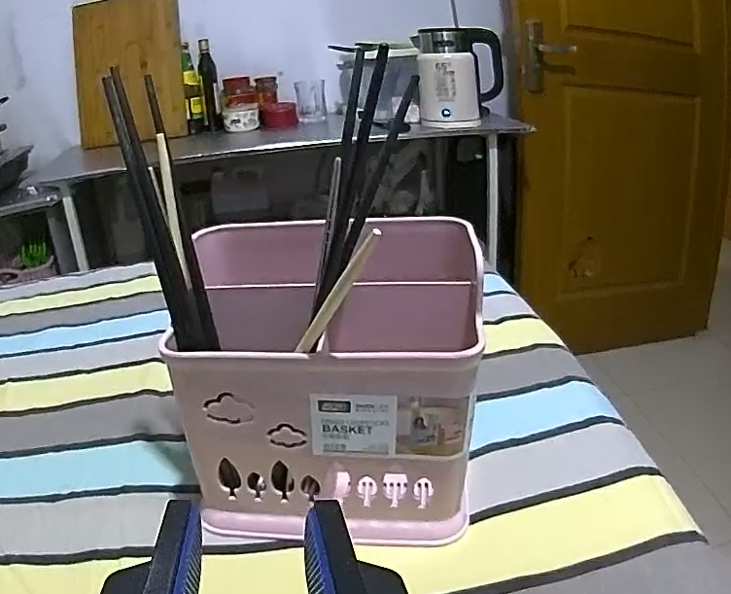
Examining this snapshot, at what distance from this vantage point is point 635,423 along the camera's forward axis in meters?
1.499

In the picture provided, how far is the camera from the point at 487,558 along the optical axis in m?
0.278

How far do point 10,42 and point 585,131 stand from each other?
1.641 metres

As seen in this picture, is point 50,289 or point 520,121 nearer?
point 50,289

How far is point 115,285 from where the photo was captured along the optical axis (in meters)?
0.633

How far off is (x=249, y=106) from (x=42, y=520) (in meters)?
1.419

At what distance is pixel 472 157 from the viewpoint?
1.733 m

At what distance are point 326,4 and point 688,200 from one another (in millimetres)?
1251

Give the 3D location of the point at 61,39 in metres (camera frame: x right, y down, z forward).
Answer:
(-0.831, -0.780, 1.464)

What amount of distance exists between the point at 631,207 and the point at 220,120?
121.8 cm

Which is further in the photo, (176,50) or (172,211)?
(176,50)

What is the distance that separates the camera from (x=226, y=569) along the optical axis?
10.76 inches

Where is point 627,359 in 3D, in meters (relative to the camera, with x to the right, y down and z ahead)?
(0.854, 0.174, 1.800)

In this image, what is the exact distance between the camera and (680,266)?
181.0 centimetres

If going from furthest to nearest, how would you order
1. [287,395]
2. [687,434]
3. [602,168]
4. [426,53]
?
[602,168] > [687,434] > [426,53] > [287,395]

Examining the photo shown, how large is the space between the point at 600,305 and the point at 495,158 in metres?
0.647

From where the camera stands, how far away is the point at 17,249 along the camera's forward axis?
1.268 m

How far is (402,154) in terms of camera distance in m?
1.634

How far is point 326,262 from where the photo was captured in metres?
0.277

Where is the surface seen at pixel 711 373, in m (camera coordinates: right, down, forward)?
(1.148, 0.207, 1.719)

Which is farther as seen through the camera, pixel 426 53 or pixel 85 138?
pixel 85 138

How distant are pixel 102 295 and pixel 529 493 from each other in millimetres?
492

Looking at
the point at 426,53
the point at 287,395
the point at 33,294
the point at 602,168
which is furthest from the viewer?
the point at 602,168
